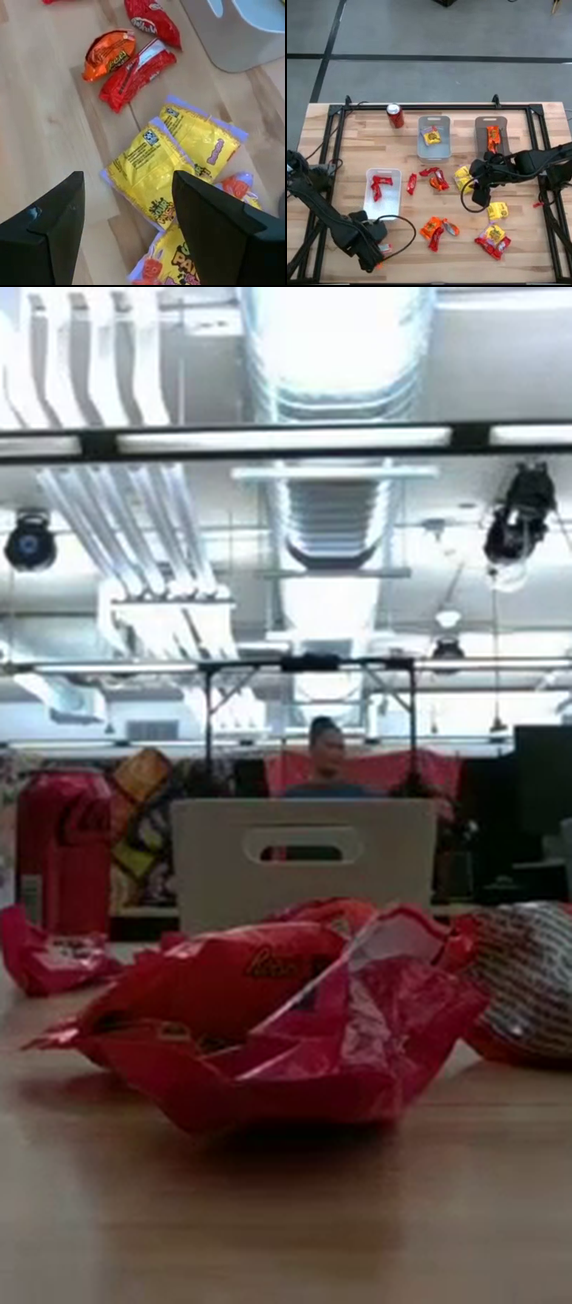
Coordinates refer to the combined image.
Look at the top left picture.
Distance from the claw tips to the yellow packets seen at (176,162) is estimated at 12.0 centimetres.
